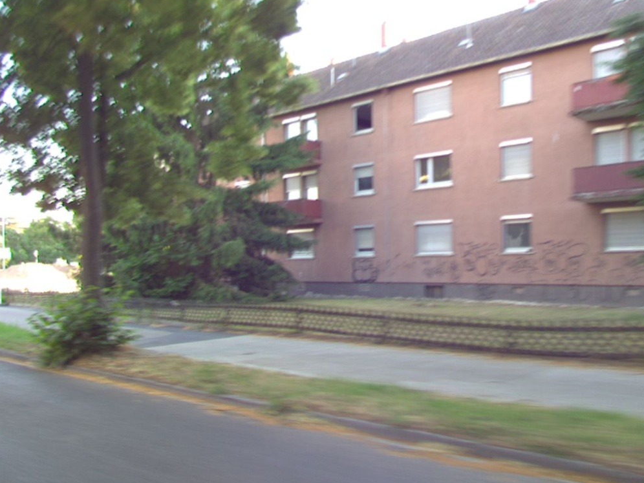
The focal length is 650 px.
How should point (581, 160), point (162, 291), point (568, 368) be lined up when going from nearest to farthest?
point (568, 368) → point (581, 160) → point (162, 291)

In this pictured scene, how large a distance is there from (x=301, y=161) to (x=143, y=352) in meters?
17.7

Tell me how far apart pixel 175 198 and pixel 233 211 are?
520 inches

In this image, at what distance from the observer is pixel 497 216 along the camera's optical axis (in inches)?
958

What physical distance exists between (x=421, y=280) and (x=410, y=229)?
2181 millimetres

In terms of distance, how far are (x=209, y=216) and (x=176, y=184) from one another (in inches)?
445

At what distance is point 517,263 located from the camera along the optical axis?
23.7m

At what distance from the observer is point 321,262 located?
3121 centimetres

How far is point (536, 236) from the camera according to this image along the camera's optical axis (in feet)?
75.9

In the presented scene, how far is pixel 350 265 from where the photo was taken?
97.7ft

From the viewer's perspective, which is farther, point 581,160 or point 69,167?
point 581,160

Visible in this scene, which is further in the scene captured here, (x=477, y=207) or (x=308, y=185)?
(x=308, y=185)

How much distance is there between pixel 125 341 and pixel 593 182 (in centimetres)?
1572

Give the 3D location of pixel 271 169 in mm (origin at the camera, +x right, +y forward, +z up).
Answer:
(-1957, 26027, 2800)

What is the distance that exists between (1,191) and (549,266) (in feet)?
57.1

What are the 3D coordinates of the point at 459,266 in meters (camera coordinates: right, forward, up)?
(5.52, 25.47, -0.95)

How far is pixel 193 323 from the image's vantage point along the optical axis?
16290 millimetres

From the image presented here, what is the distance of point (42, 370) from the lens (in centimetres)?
1114

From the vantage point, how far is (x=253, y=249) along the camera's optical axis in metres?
26.0

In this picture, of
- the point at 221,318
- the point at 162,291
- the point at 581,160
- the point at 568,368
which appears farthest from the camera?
the point at 162,291

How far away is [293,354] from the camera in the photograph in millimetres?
11197

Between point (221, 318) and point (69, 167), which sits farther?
point (221, 318)

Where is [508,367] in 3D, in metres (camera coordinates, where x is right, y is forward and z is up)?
(2.64, 8.87, -1.73)
